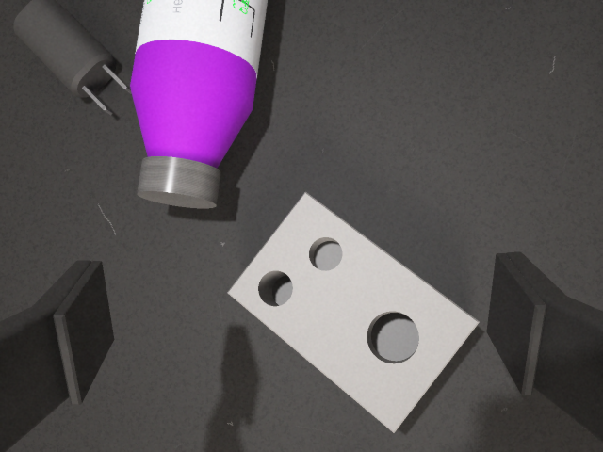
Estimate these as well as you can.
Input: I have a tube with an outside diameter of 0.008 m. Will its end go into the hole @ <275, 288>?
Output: yes
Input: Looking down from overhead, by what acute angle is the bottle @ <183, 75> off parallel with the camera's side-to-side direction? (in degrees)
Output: 83 deg
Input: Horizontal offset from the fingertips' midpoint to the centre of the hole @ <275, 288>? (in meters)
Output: 0.023 m
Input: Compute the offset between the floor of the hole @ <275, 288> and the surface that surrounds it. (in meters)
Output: 0.021 m
